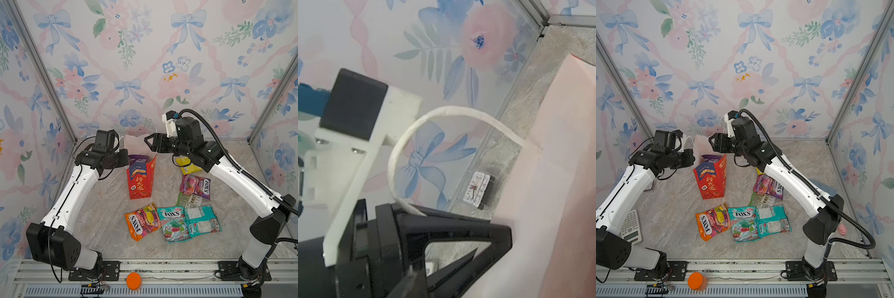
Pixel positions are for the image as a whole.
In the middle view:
Between the surface at (319, 39) and the surface at (326, 124), which is nearer the lens? surface at (326, 124)
Between the surface at (431, 87) and the surface at (401, 235), which is nearer the lens? surface at (401, 235)
Between the surface at (475, 280) and the surface at (477, 64), which is nearer the lens? surface at (475, 280)
Quick one: depth of the surface at (514, 70) in cm? Leave out the unit. 76.7
In the actual world, the surface at (477, 64) is how far from the surface at (326, 124) in cm? Leave out the unit. 55.1
Now find how far the surface at (514, 70) is from the surface at (319, 39). [cm] Leave out the unit. 38.7
Could you tell me how far apart the surface at (475, 280) and the surface at (401, 235) really are in cm? Leave out the unit. 6.3
